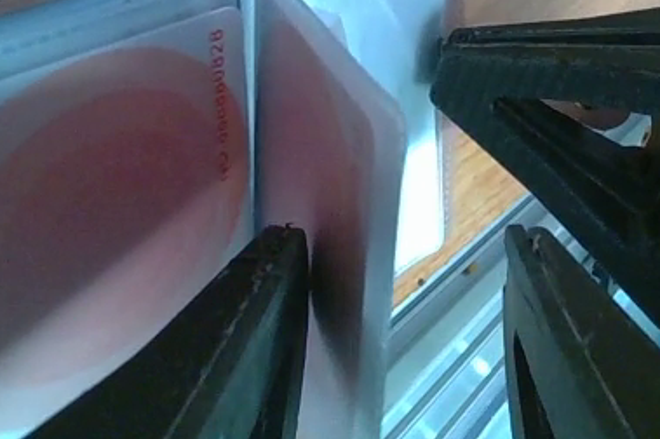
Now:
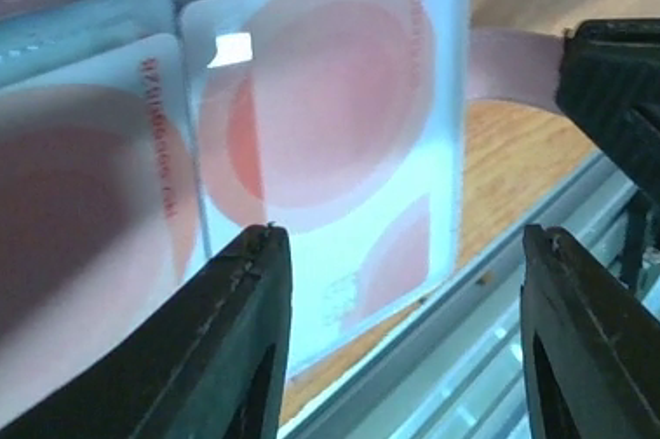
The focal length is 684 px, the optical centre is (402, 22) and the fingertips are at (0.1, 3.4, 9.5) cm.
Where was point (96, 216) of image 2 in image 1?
[166, 174]
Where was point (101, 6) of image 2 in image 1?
out of view
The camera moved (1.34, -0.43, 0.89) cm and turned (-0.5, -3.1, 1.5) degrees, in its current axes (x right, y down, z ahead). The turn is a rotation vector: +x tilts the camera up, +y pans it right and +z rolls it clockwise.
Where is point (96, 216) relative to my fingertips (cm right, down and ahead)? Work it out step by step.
Match in image 1: (166, 174)
Lens distortion: small
Corrected for the turn = (166, 174) rotated by (0.5, 3.1, -1.5) degrees = (211, 171)
Parallax in x = 211 - 96 = 115 px
Pixels from centre = 211 - 402 = -191 px
Depth = (focal length · move right - pixels from centre · move ahead) / parallax = (684 · 1.34 - (-191) · 0.89) / 115 = (916.56 - (-169.99)) / 115 = 1086.55 / 115 = 9.4 cm
Right of the camera = (x - centre x) · depth / focal length = (96 - 402) · 9.4 / 684 = -4.2 cm
Down from the camera = (y - centre y) · depth / focal length = (216 - 22) · 9.4 / 684 = 2.7 cm
From the fingertips = (right, down, depth) - fingertips = (-4.2, 2.7, 9.4) - (0.1, 3.4, 9.5) = (-4.3, -0.7, -0.1) cm
Between the fingers? maybe
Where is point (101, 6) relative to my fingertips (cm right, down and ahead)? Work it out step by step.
Match in image 1: out of view, so can't triangulate
Depth by eye ≈ 9.2 cm
Right of the camera = (x - centre x) · depth / focal length = (101 - 402) · 9.2 / 684 = -4.0 cm
Down from the camera = (y - centre y) · depth / focal length = (6 - 22) · 9.2 / 684 = -0.2 cm
From the fingertips = (right, down, depth) - fingertips = (-4.0, -0.2, 9.2) - (0.1, 3.4, 9.5) = (-4.1, -3.6, -0.3) cm
Between the fingers? no
